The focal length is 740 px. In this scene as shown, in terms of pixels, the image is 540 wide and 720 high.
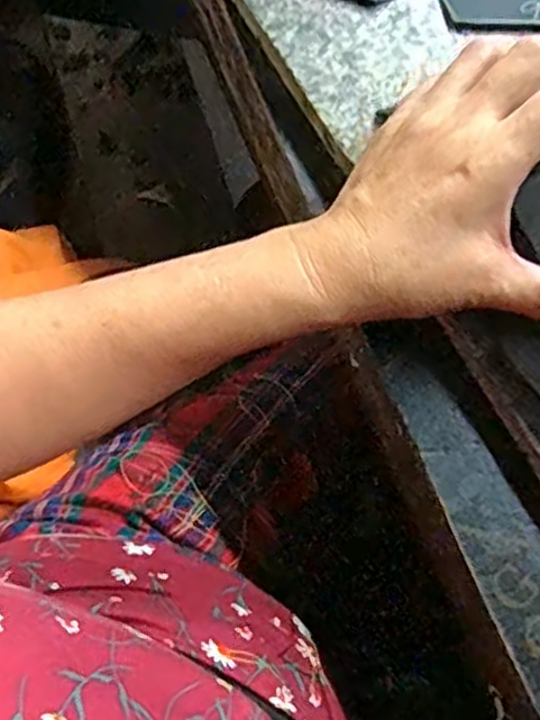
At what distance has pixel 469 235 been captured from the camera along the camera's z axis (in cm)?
30.0

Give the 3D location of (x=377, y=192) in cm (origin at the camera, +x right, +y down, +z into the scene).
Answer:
(4.4, -6.9, 31.2)

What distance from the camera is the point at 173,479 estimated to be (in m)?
0.508

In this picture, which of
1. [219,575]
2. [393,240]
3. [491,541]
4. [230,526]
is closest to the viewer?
[393,240]

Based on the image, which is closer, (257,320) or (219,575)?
(257,320)

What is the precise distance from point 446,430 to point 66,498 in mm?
272

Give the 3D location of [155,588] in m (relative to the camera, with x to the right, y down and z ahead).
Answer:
(-0.064, 0.126, 0.399)

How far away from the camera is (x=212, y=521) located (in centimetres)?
49.6

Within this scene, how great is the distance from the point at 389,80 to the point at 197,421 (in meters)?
0.281

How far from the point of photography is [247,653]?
0.380 meters

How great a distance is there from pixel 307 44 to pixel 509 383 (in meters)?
0.194

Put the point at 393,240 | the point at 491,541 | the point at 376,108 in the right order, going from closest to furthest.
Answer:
the point at 393,240 → the point at 491,541 → the point at 376,108

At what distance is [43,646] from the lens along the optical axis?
259mm

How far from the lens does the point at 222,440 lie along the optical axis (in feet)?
1.756

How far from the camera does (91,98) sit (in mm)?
769

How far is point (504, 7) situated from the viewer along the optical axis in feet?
1.247

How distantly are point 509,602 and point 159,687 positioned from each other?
159 millimetres

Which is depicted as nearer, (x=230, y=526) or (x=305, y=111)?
(x=305, y=111)

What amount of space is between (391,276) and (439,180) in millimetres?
42

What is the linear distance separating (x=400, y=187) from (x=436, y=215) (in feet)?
0.064

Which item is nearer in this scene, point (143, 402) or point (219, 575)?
point (143, 402)

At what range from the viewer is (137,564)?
1.375 ft

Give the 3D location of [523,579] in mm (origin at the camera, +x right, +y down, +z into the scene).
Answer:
(114, 99, 332)
